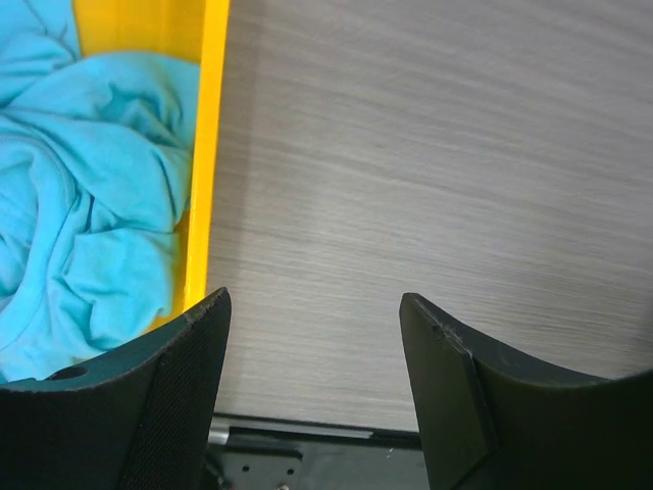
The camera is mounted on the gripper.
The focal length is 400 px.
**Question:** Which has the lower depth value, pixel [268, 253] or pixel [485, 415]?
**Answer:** Pixel [485, 415]

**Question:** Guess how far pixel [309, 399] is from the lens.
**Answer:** 353mm

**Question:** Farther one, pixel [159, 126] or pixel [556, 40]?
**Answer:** Pixel [556, 40]

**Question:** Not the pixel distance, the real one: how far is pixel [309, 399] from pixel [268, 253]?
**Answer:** 138mm

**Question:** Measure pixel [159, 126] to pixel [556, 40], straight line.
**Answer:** 311mm

